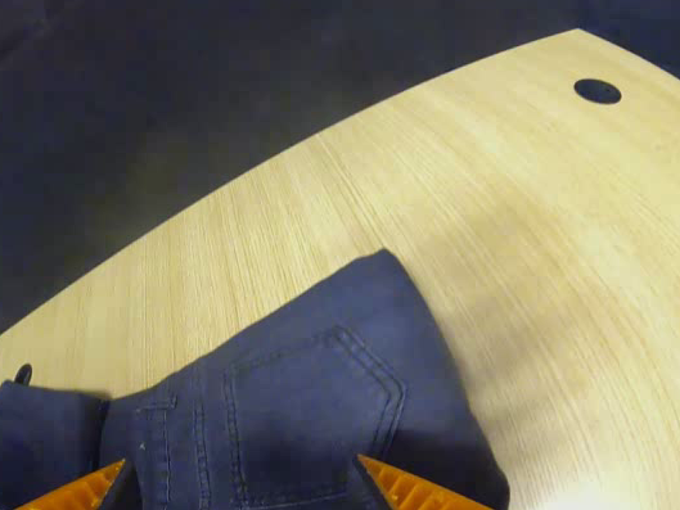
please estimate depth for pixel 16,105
9.7in

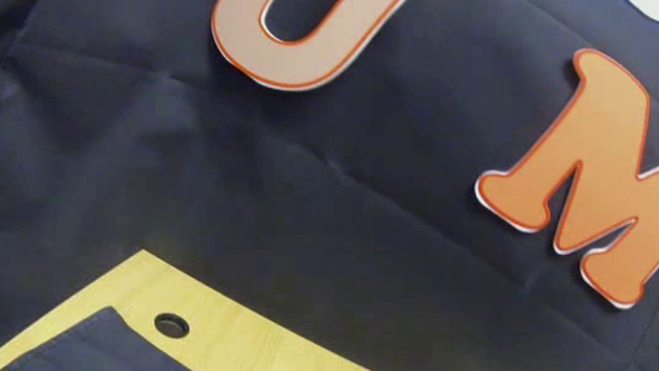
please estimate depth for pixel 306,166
22.7in

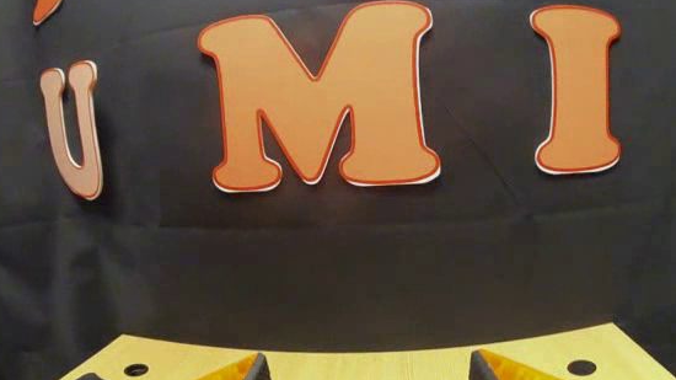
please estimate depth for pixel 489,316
24.2in

